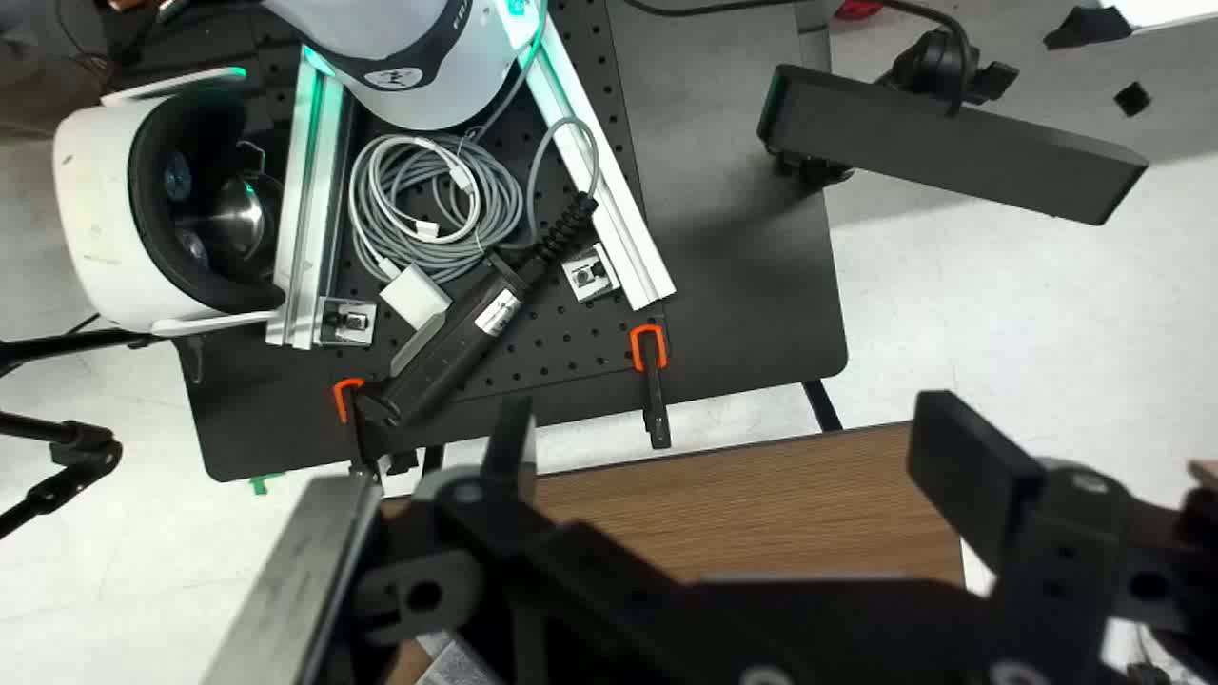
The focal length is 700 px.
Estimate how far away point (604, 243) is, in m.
0.584
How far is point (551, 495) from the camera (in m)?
0.678
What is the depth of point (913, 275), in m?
1.394
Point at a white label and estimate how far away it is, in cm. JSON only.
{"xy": [497, 315], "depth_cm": 59.0}
